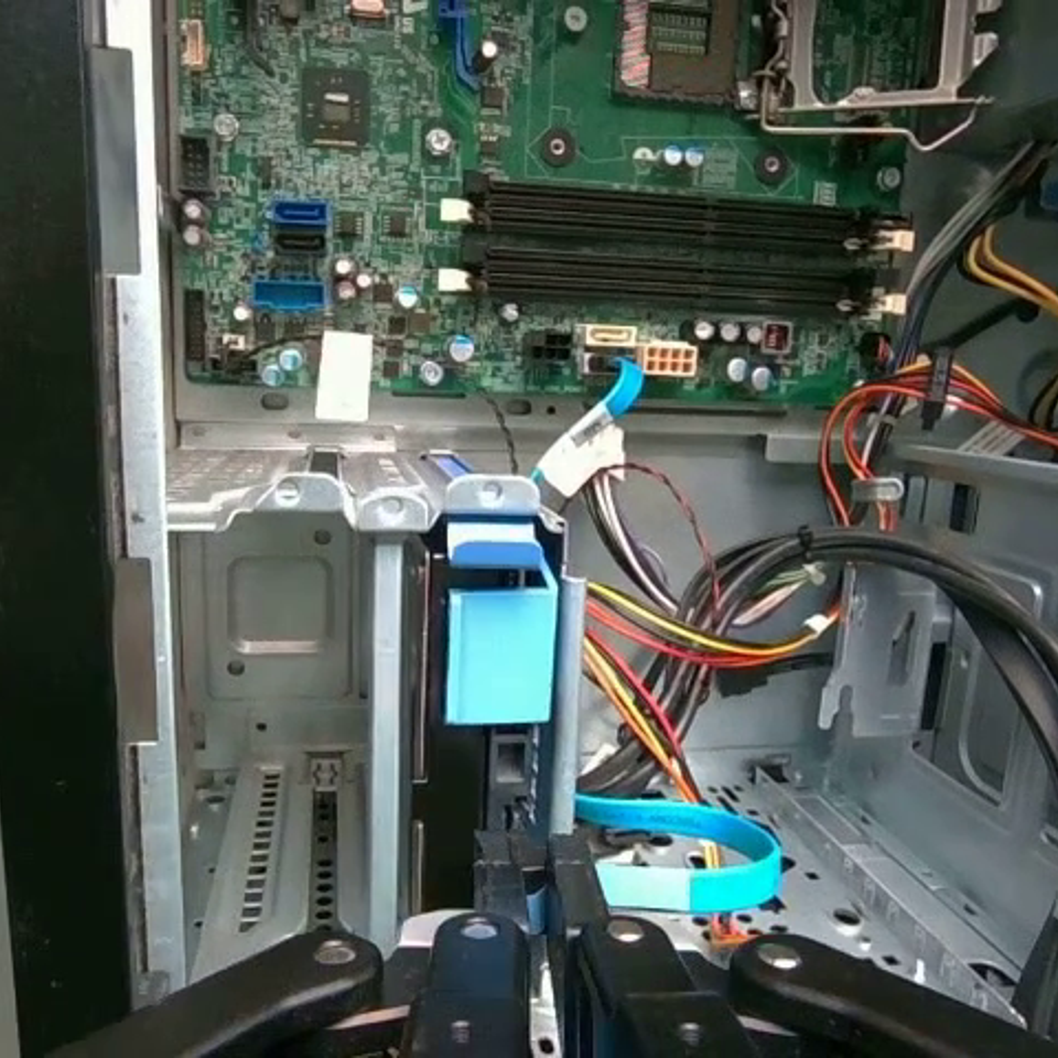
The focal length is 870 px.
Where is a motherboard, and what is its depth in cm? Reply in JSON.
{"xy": [530, 192], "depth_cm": 28.0}
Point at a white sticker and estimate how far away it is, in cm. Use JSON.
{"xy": [344, 375], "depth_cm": 22.9}
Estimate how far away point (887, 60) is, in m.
0.290
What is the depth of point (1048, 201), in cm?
32.4
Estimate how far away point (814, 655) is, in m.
0.336
